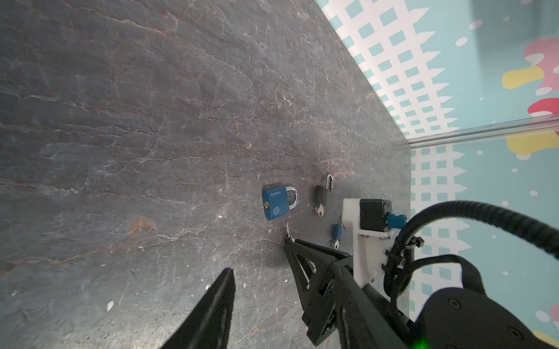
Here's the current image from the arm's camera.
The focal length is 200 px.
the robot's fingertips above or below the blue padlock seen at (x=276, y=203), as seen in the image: below
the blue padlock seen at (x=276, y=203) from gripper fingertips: 17 centimetres
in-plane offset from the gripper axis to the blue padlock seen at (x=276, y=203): 1 centimetre left / 7 centimetres down
